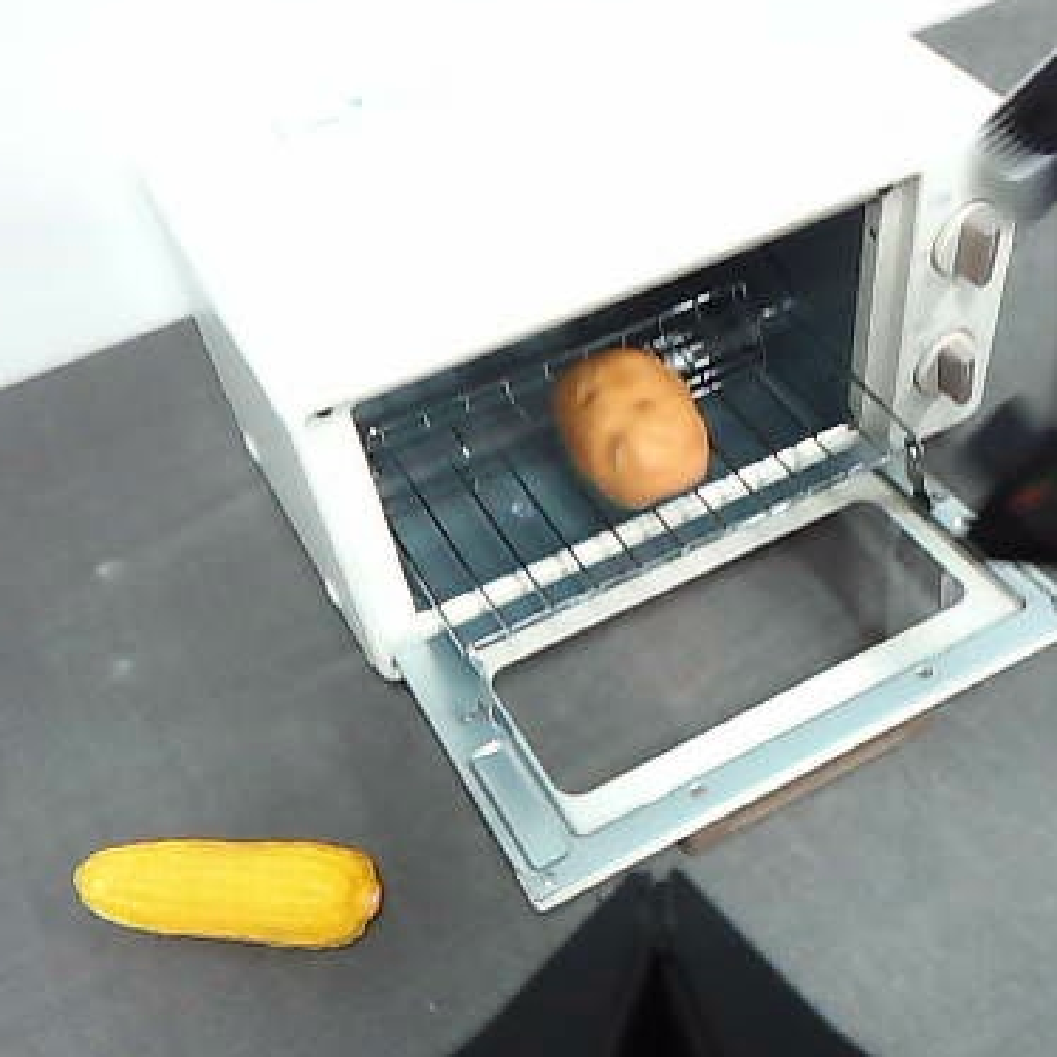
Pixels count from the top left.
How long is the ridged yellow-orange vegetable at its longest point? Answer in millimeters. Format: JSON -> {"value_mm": 135}
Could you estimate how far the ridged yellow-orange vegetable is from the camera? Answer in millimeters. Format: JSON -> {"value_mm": 546}
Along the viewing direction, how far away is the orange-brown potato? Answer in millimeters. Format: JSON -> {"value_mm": 619}
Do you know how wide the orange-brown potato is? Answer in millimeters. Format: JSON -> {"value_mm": 66}
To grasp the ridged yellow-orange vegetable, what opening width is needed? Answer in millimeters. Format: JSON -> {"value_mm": 41}
